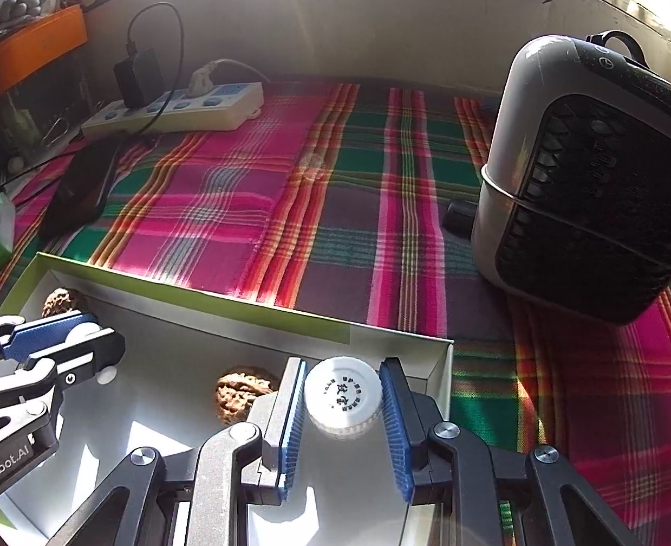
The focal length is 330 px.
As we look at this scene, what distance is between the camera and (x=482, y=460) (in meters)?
0.062

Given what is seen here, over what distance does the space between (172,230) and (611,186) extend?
0.244 metres

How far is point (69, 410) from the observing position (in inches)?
4.86

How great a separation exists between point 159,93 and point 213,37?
11.9 cm

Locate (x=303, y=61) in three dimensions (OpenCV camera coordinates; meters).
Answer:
(-0.044, -0.281, 0.378)

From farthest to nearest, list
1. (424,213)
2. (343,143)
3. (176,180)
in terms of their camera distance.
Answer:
(343,143) > (176,180) > (424,213)

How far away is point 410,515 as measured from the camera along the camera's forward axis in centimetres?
9.8

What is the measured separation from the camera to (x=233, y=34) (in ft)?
1.163

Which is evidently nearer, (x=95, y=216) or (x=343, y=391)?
(x=343, y=391)

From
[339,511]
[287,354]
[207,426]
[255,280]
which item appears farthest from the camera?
[255,280]

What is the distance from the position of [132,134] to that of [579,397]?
461mm

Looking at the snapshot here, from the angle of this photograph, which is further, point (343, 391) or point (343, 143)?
point (343, 143)

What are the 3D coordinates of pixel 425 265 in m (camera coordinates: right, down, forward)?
(0.050, -0.004, 0.180)

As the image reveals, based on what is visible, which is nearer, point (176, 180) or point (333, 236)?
point (333, 236)

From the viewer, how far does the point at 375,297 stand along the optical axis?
0.167 metres

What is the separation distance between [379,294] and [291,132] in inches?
7.55

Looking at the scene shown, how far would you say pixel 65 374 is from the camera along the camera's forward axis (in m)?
0.098

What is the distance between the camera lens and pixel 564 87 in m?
0.082

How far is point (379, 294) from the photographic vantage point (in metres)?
0.169

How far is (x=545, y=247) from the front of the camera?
127 mm

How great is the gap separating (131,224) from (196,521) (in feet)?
0.730

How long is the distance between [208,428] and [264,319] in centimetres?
5.5

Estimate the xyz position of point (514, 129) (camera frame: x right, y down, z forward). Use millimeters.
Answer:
(69, -56, 107)
